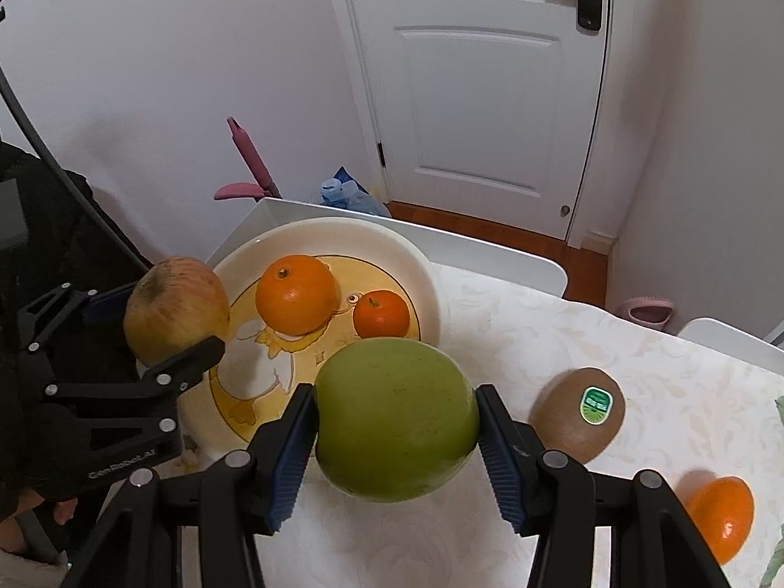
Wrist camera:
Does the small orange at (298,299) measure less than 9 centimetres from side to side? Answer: yes
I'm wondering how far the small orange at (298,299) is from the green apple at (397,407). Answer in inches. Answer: Estimated: 5.4 inches.
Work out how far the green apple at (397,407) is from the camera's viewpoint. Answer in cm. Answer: 9.2 centimetres, roughly.
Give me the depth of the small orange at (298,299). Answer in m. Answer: Approximately 0.211 metres.
